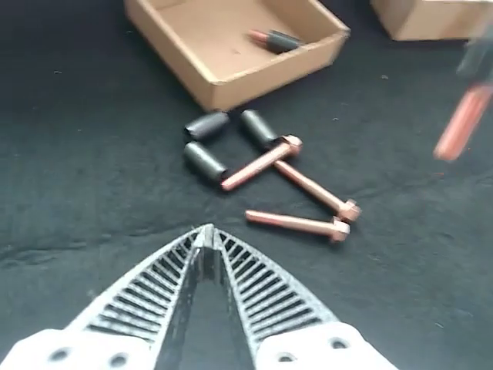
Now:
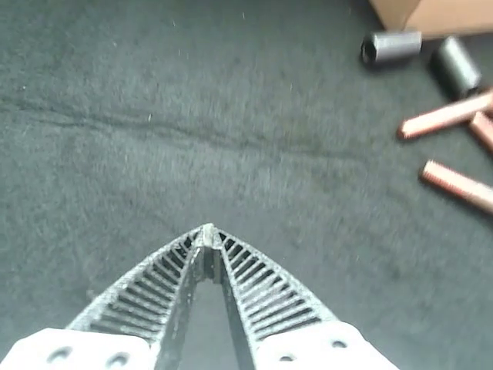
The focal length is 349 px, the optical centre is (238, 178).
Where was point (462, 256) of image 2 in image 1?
hidden
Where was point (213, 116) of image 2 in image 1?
[68, 226]
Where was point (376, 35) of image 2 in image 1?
[188, 121]
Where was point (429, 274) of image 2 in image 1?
hidden
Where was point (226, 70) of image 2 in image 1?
[71, 182]
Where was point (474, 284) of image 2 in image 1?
hidden
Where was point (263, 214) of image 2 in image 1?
hidden
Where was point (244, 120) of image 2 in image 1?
[96, 221]
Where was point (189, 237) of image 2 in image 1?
on the gripper
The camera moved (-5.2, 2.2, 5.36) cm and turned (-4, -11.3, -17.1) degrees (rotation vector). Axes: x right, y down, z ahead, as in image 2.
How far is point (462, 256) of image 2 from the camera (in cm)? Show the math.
Same point in image 1: hidden, so can't triangulate
Depth ~ 17.7 cm
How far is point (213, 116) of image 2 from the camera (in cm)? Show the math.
Same point in image 1: (68, 226)
Lens distortion: small
Corrected for the turn = (68, 226) rotated by (4, 11.3, 17.1) degrees = (144, 161)
Shift in x = 144 - 213 = -69 px
Pixels from centre = 144 - 238 = -94 px
Depth = (focal length * move right - pixels from centre * move ahead) / shift = (349 * (-5.2) - (-94) * 5.36) / (-69) = (-1814.8 - (-503.84)) / (-69) = -1310.96 / (-69) = 19.0 cm
